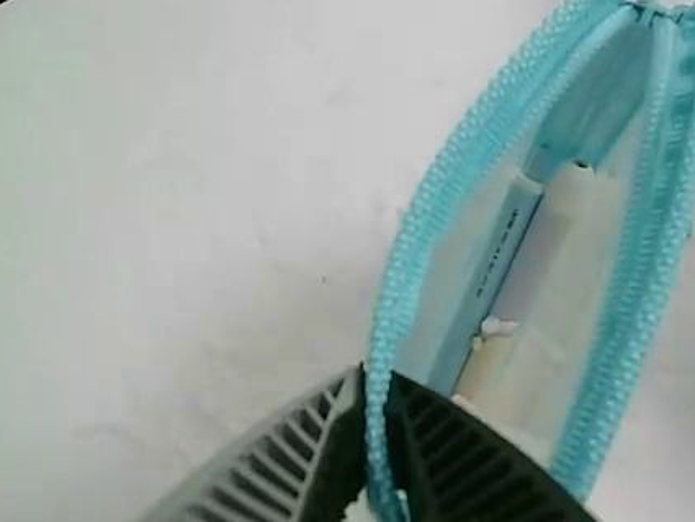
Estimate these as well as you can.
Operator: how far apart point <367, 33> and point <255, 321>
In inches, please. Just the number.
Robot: 5.5
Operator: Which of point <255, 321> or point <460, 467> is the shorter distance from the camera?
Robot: point <460, 467>
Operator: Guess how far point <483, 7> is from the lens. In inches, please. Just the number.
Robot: 12.9
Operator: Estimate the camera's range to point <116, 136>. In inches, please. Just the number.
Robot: 13.8
